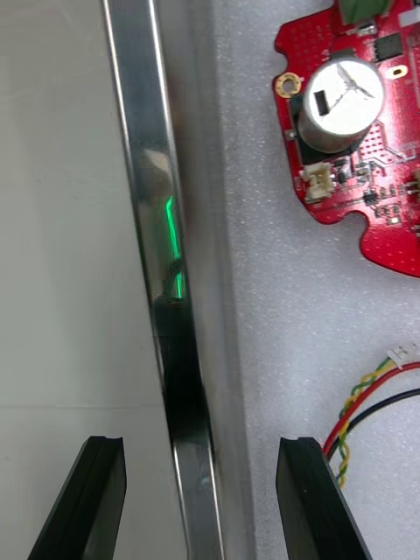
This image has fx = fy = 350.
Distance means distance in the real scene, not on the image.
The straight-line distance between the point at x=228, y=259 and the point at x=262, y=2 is 2.6 in.
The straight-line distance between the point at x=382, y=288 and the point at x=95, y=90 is 4.0 in.
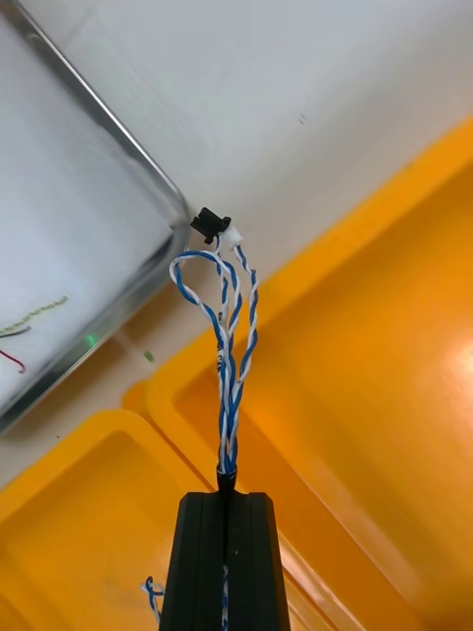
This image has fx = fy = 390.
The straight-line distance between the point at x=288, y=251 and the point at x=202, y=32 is 5.7 in.
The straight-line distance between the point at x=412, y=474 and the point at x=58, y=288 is 11.1 in.
